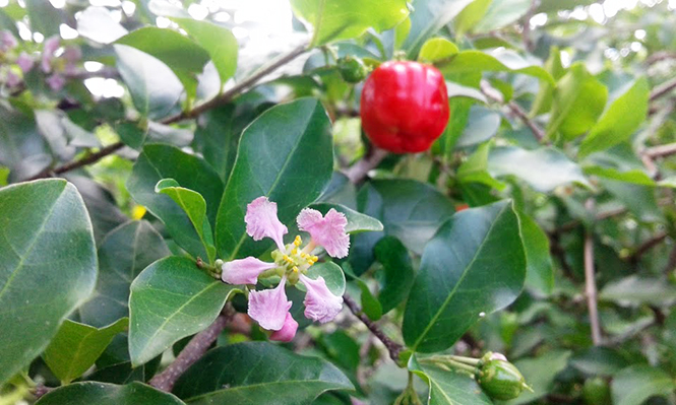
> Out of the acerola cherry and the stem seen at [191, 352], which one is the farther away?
The acerola cherry.
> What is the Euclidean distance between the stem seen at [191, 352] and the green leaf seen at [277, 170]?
0.037 meters.
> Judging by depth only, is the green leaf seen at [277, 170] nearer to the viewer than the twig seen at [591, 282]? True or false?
True.
